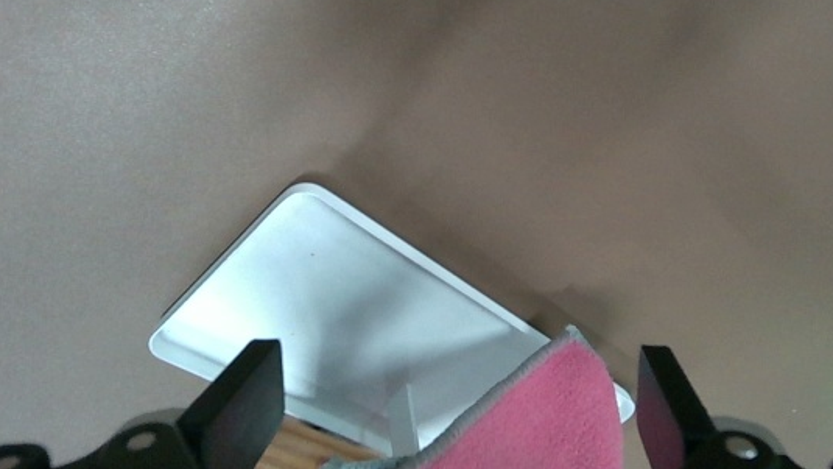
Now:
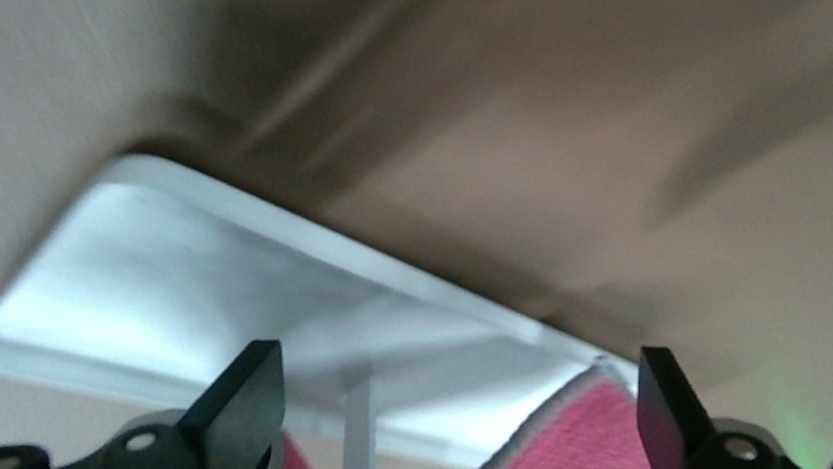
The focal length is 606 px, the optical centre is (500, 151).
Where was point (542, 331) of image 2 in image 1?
[529, 327]
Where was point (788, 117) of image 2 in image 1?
[656, 155]
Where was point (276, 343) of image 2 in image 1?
on the gripper
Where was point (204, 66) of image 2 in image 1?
[351, 128]
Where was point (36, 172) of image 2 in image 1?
[239, 199]
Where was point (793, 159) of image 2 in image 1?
[666, 183]
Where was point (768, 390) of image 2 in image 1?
hidden
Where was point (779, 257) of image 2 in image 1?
[676, 261]
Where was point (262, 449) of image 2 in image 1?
on the gripper
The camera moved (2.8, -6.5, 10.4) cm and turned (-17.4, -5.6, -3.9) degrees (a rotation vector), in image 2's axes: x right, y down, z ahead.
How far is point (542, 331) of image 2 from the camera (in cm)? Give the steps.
Same point in image 1: (529, 327)
Lens distortion: small
With the camera's turn undone = (529, 327) rotated by (17.4, 5.6, 3.9) degrees = (581, 142)
Parallax in y = 142 - 331 = -189 px
Pixels from centre = 142 - 151 = -9 px
Depth = (focal length * move down - pixels from centre * move ahead) / parallax = (606 * (-6.5) - (-9) * 10.4) / (-189) = (-3939 - (-93.6)) / (-189) = -3845.4 / (-189) = 20.3 cm
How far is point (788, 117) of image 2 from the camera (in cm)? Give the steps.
Same point in image 1: (656, 155)
Lens distortion: small
With the camera's turn undone = (656, 155) rotated by (17.4, 5.6, 3.9) degrees = (736, -24)
Parallax in y = -24 - 117 = -141 px
Pixels from centre = -24 - 151 = -175 px
Depth = (focal length * move down - pixels from centre * move ahead) / parallax = (606 * (-6.5) - (-175) * 10.4) / (-141) = (-3939 - (-1820)) / (-141) = -2119 / (-141) = 15.0 cm
